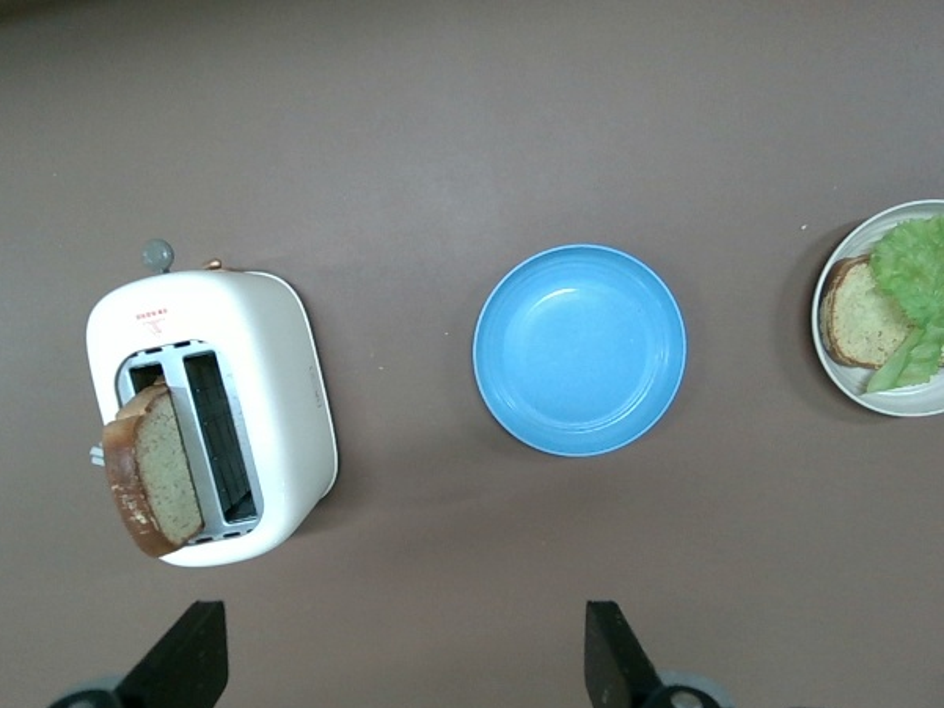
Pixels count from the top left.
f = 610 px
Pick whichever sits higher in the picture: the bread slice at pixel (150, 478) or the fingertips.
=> The bread slice at pixel (150, 478) is higher in the picture.
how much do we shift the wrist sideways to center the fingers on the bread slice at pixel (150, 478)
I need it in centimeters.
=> Close to 18.2cm left.
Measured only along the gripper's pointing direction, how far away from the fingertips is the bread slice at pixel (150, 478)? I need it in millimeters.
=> 227mm ahead.
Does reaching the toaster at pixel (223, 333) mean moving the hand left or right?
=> Should be left.
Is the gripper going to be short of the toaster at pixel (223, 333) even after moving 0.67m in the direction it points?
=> No.
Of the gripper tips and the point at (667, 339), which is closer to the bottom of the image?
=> The gripper tips are closer to the bottom edge than the point at (667, 339).
